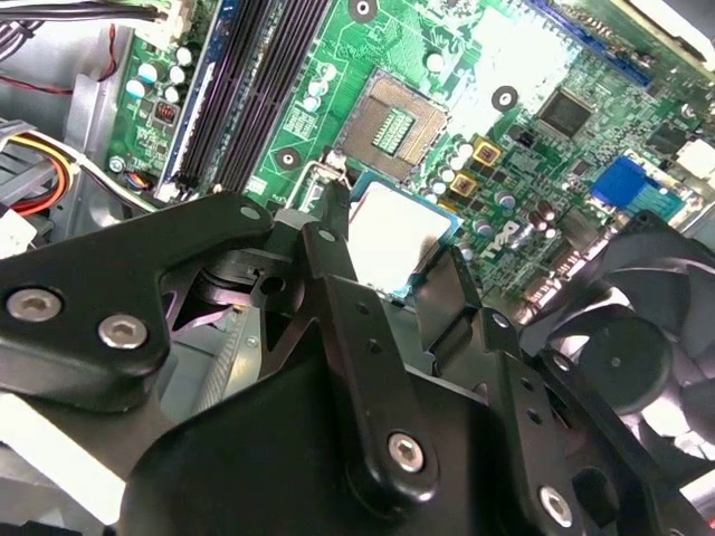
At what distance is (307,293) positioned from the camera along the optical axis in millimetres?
96

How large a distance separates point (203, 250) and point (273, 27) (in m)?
0.138

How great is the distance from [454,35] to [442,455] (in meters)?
0.176

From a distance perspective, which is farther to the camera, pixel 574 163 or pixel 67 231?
pixel 67 231

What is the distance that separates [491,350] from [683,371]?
8.6 centimetres

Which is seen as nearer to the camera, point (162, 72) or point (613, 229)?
point (162, 72)

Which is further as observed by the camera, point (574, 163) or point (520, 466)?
point (574, 163)

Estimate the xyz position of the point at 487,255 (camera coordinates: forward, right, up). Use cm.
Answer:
(25.1, 7.4, 0.6)

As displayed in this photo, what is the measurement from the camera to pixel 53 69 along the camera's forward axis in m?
0.207

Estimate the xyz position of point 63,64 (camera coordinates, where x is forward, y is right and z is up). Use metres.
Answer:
(0.205, -0.138, 0.095)

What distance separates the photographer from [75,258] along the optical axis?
0.071 m

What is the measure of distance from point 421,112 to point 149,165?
137 mm

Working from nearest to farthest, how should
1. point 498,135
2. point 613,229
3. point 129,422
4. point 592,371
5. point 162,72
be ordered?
point 129,422 → point 592,371 → point 162,72 → point 498,135 → point 613,229

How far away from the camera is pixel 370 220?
14.7 cm

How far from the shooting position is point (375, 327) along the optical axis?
8.5 centimetres

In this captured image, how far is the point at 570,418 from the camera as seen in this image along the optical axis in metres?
0.107

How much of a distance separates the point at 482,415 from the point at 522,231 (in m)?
0.174

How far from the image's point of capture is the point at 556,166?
0.726ft

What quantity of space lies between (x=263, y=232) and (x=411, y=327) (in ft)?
0.595

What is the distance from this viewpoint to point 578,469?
0.099 meters

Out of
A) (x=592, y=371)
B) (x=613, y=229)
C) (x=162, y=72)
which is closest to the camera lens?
(x=592, y=371)

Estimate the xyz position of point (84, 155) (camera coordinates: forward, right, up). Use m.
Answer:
(0.209, -0.130, 0.052)

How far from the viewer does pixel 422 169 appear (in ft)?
0.724
